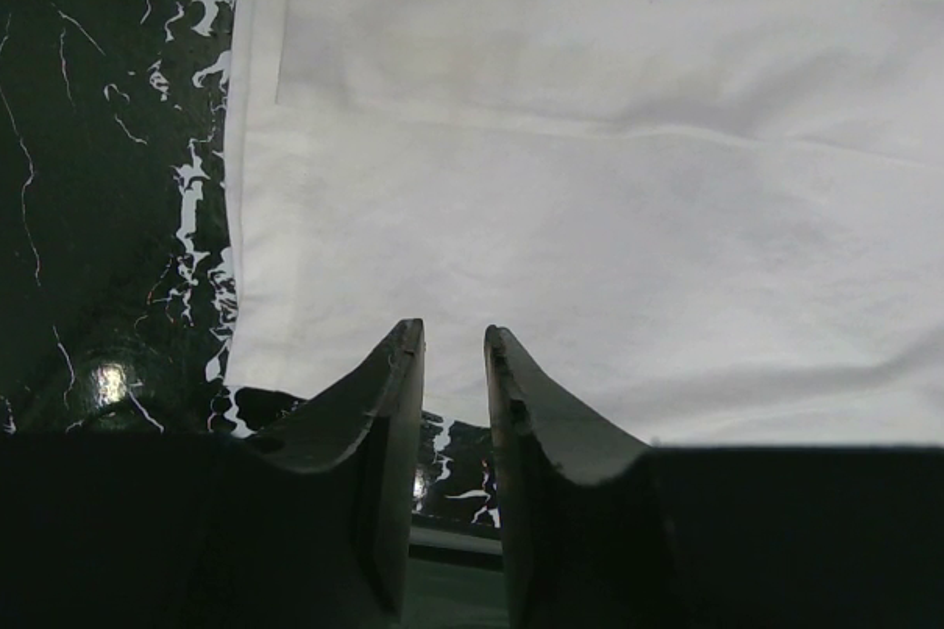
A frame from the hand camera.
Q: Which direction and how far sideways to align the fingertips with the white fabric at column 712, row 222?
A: right 4 inches
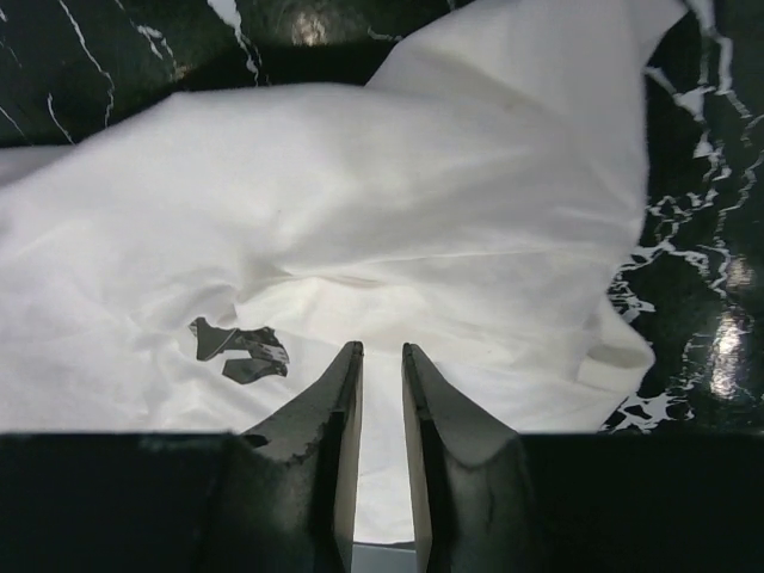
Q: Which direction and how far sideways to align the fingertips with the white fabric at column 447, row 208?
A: right 1 inch
